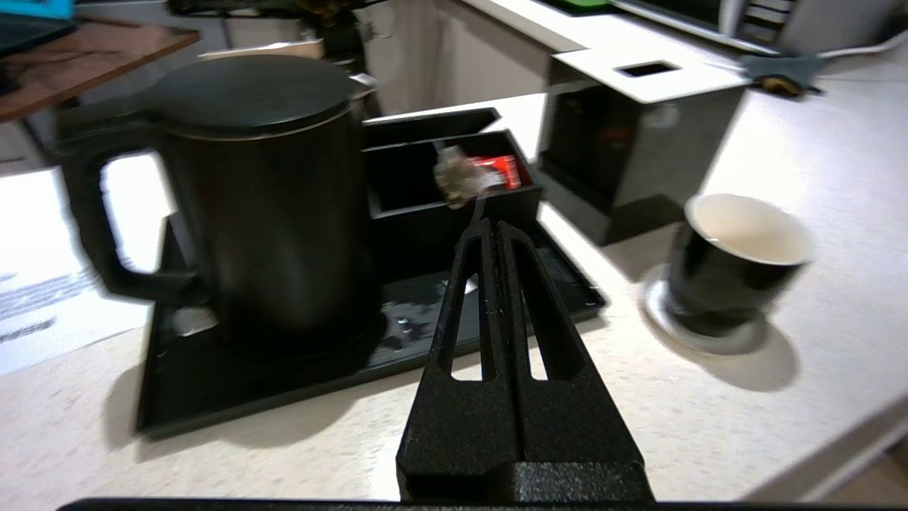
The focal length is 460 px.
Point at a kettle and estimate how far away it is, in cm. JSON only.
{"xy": [247, 121], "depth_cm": 24.1}
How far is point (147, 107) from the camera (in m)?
0.25
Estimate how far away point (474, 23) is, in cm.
151.3
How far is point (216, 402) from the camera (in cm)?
31.8
